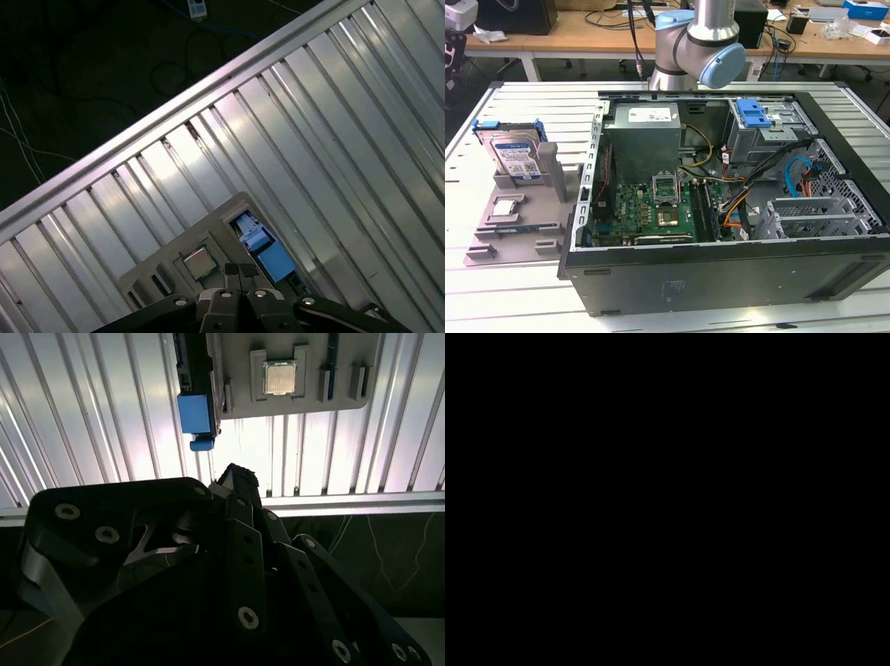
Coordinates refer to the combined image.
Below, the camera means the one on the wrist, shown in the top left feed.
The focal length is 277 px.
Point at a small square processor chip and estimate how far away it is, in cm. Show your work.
Position in the image: (200, 262)
Edge pixels: (193, 253), (207, 275)
Span in the image = sqrt((207 - 193)^2 + (275 - 253)^2) = 26 px
Actual span ≈ 3.4 cm
Depth = focal length * actual span / span in the image = 277 * 3.4 / 26 = 36.2 cm
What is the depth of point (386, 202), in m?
0.39
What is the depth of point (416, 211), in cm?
38.9
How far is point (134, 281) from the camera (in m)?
0.35
